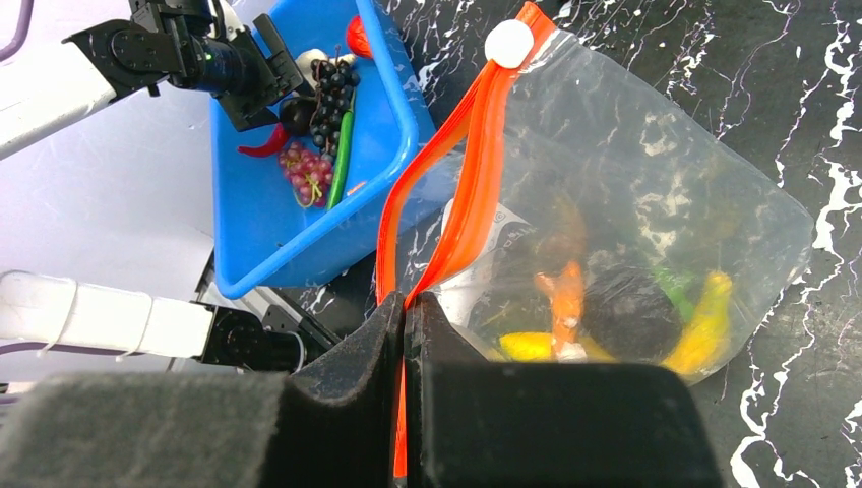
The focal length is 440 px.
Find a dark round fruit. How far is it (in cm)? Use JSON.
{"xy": [297, 107], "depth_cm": 64.1}
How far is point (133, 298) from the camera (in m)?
0.42
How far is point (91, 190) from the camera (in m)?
0.62
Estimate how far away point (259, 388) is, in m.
0.04
